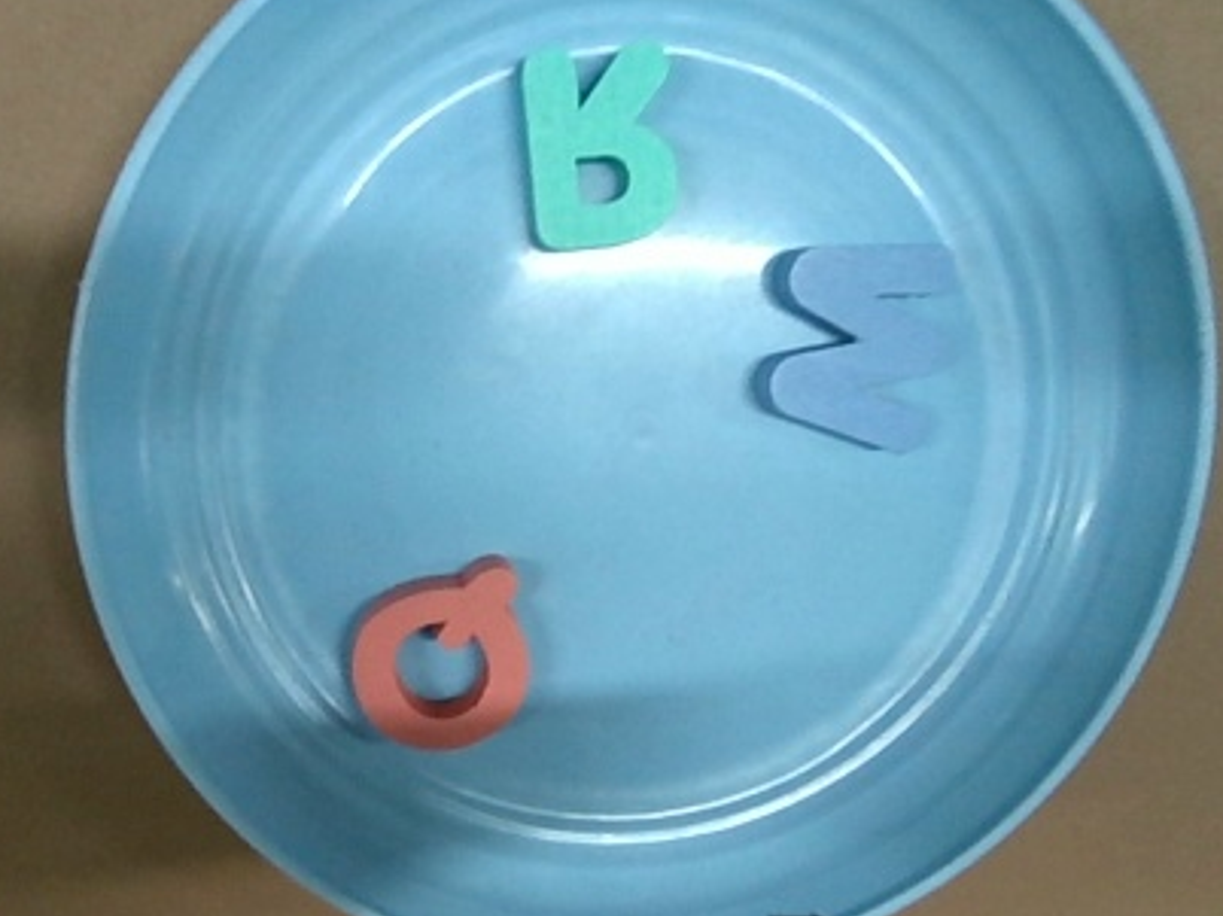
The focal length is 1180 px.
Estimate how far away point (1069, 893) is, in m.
0.250
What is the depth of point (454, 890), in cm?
21.7
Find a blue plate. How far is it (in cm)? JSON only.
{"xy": [841, 601], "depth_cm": 22.5}
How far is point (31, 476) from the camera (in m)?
0.210
